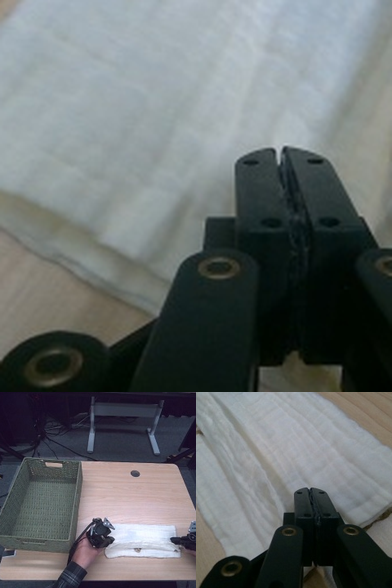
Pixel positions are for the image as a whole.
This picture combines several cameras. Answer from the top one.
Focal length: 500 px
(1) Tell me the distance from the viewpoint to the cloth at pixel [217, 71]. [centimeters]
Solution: 13.7 cm.
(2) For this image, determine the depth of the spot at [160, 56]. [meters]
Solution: 0.137 m.
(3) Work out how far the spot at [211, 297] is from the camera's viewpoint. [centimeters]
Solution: 6.9 cm.
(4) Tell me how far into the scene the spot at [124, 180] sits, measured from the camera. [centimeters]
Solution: 12.6 cm.
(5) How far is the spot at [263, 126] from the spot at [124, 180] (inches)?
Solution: 1.6 in.
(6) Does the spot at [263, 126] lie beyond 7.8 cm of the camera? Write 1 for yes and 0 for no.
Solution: 1
